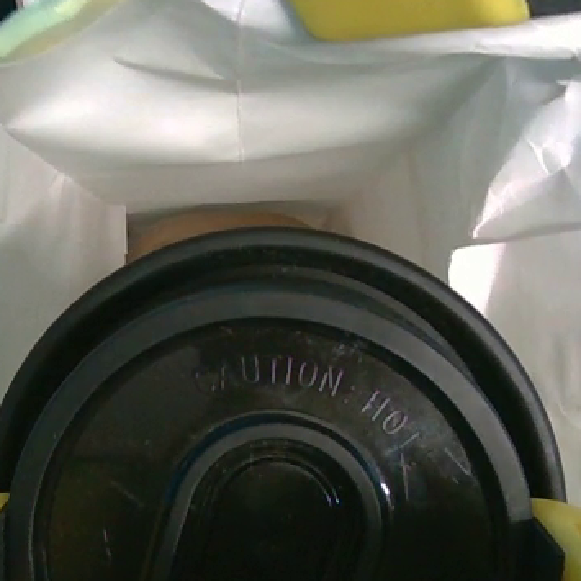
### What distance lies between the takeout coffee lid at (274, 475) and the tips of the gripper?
The fingertips are 1.4 cm from the takeout coffee lid at (274, 475).

